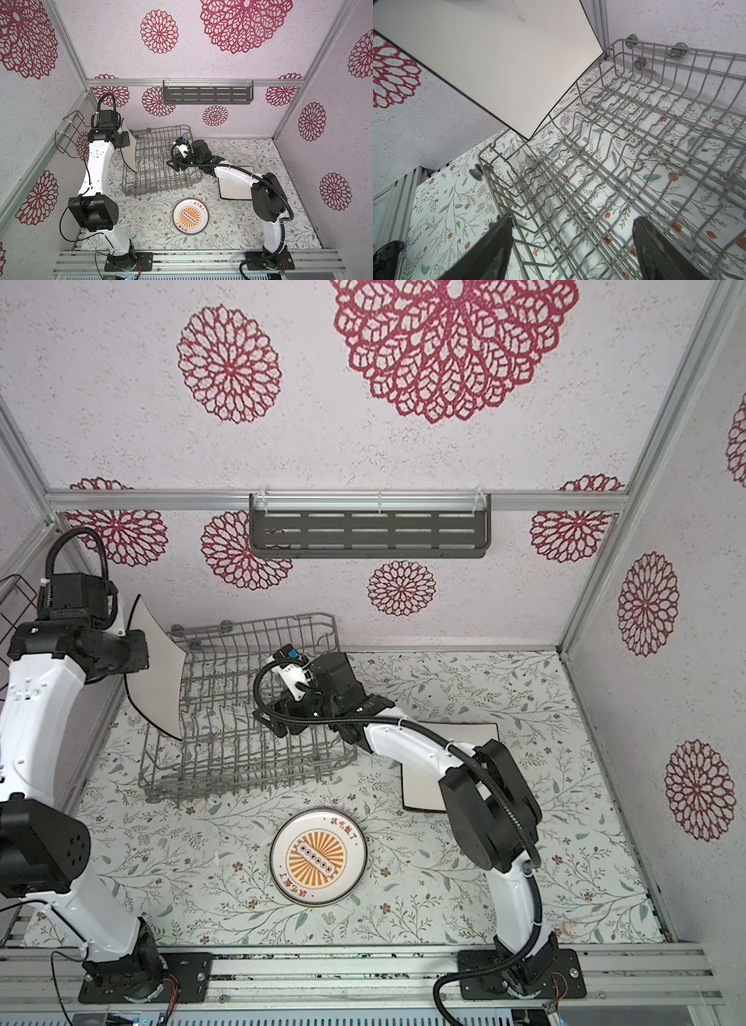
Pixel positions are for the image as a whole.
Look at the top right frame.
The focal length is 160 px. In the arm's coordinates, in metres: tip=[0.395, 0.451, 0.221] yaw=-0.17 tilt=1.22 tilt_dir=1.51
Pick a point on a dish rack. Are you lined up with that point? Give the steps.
Dish rack: pixel (642, 145)
Spot straight below the gripper: (607, 261)
Error right in the image ≈ 0.099 m
Error up in the image ≈ 0.176 m
Image right, in the arm's axes = (cos(yaw), sin(yaw)) = (cos(-0.17), sin(-0.17)) = (0.986, -0.169)
Image up, in the arm's axes = (-sin(yaw), cos(yaw)) = (0.169, 0.986)
Move = error right * image right + error up * image up = 0.099 * (0.986, -0.169) + 0.176 * (0.169, 0.986) = (0.127, 0.157) m
New position = tip + move = (0.395, 0.451) + (0.127, 0.157) = (0.522, 0.608) m
Distance to move = sqrt(0.127^2 + 0.157^2) = 0.202 m
Lined up (within 0.02 m)? 0.202 >= 0.02, so no
